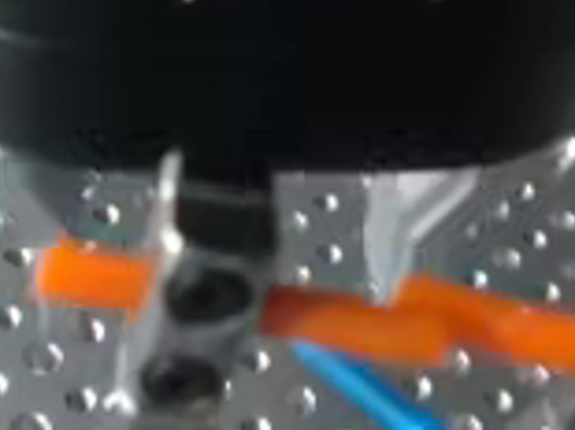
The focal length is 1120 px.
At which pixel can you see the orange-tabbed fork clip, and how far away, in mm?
(472, 328), 62 mm

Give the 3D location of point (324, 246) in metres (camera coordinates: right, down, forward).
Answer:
(0.010, 0.008, 0.301)

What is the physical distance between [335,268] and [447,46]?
0.212 meters

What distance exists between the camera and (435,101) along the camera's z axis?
0.289 feet

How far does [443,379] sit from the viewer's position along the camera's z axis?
0.278 metres

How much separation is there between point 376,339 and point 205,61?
30mm

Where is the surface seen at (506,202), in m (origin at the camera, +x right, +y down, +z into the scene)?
(0.062, -0.004, 0.334)

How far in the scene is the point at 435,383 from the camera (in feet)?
0.909

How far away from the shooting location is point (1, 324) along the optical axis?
0.259m

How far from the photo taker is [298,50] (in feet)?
0.271

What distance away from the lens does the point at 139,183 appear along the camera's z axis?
29.9cm

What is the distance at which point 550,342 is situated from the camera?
62 millimetres

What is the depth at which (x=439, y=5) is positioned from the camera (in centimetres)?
8.2
